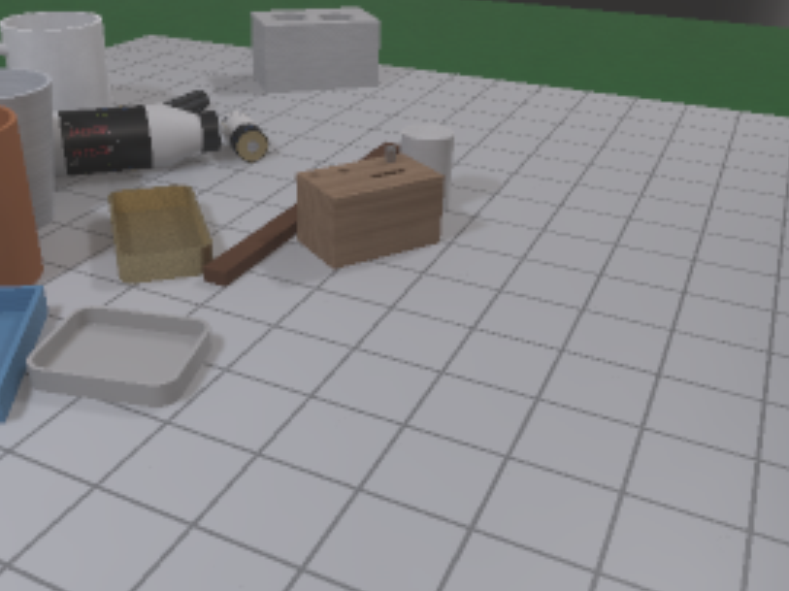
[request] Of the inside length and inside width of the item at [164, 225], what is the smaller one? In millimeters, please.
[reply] 49
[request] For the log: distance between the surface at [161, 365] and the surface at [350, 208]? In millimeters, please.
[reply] 146
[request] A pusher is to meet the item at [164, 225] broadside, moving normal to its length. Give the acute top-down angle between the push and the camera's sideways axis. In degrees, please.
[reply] 21
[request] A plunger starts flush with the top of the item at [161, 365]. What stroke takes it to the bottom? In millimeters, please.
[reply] 9
